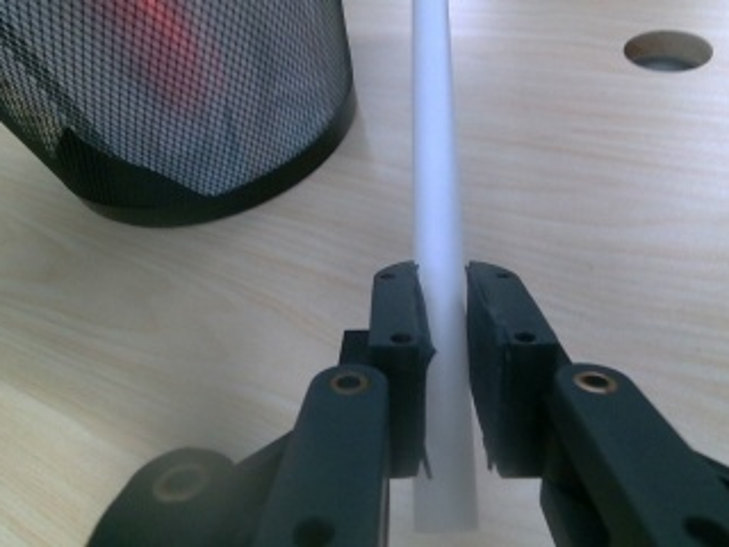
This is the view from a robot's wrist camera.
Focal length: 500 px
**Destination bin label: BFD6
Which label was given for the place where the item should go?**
The label given for the destination is BFD6.

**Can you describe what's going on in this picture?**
Two dark gripper fingers are positioned on either side of a long, pale, tube-like object above a light wood-look surface. A dark mesh container with something red showing through it stands at the upper left. There is a round hole in the surface at the upper right.

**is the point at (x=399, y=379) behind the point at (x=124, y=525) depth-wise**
yes

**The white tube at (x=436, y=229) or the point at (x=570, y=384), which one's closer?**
the point at (x=570, y=384)

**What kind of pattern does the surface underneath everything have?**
Light wood grain

